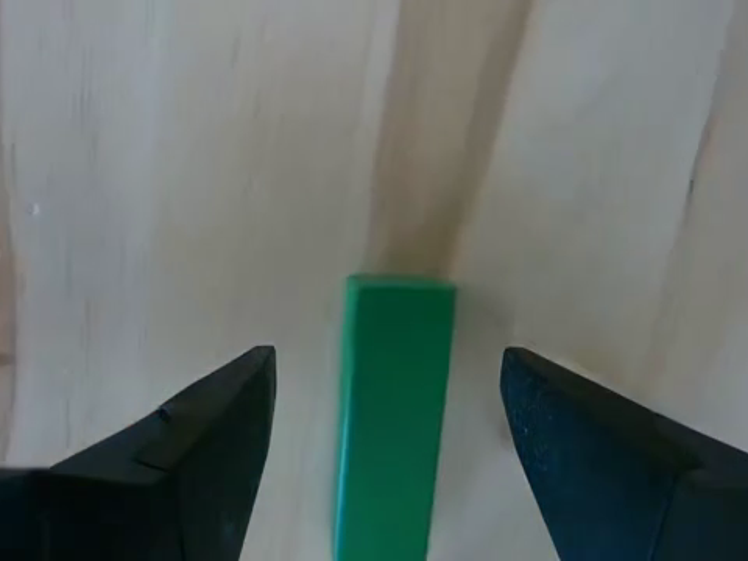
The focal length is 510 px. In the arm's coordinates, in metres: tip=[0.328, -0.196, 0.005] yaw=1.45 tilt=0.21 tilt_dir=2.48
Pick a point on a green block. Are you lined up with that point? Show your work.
Green block: at (399, 306)
Where the gripper would land: (391, 360)
Error right in the picture ≈ 0.002 m
Error up in the picture ≈ 0.013 m
Picture right, in the arm's axes = (cos(yaw), sin(yaw)) = (cos(1.45), sin(1.45)) = (0.121, 0.993)
Picture up, in the arm's axes = (-sin(yaw), cos(yaw)) = (-0.993, 0.121)
Move = error right × picture right + error up × picture up = 0.002 × (0.121, 0.993) + 0.013 × (-0.993, 0.121) = (-0.013, 0.004) m
Goal = tip + move = (0.328, -0.196) + (-0.013, 0.004) = (0.315, -0.192) m
Distance to move = √((-0.013)² + 0.004²) = 0.014 m
Lined up (within 0.02 m)? 0.014 < 0.02, so yes
